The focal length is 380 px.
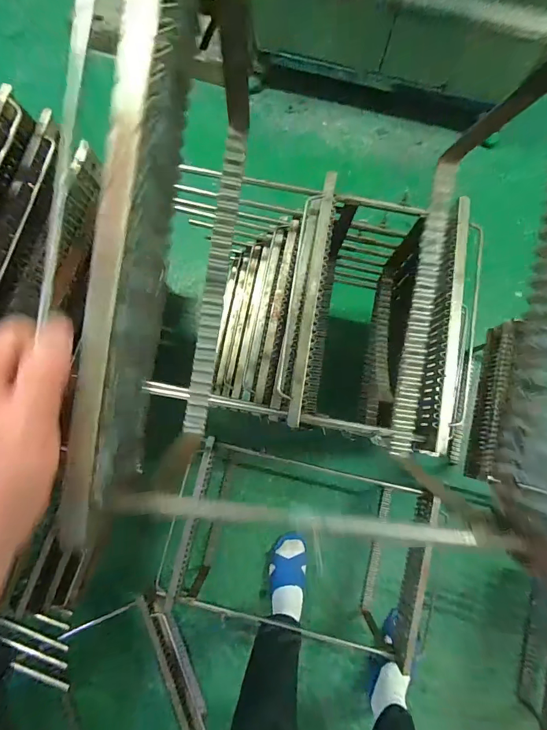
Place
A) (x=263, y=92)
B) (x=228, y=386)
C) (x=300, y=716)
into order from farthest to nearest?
(x=263, y=92)
(x=300, y=716)
(x=228, y=386)

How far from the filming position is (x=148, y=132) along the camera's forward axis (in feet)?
0.775

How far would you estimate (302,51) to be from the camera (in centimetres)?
117.1

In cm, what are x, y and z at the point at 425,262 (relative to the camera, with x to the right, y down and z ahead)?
(18.7, -12.5, 46.1)

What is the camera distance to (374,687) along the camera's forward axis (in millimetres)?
1038

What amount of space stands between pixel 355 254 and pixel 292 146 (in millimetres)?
794

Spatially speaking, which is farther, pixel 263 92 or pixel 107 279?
pixel 263 92

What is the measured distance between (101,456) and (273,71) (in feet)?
4.587

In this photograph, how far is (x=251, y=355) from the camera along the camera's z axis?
2.450 ft

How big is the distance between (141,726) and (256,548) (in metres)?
0.562

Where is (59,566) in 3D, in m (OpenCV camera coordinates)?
(-0.485, 0.456, 0.852)

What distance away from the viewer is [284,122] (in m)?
1.343

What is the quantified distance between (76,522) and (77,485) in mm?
24

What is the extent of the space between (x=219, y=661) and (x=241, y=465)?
0.541m

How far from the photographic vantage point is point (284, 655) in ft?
2.333

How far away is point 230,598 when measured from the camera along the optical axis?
3.594ft

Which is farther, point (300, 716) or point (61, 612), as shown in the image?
point (300, 716)

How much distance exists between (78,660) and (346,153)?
5.796ft

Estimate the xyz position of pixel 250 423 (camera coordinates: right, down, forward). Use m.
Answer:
(-0.063, 0.162, 1.037)

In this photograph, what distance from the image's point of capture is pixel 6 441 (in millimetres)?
213

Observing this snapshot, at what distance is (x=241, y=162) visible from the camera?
1.449 ft

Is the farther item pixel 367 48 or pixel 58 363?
pixel 367 48

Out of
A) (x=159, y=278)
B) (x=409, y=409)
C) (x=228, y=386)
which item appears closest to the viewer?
(x=159, y=278)
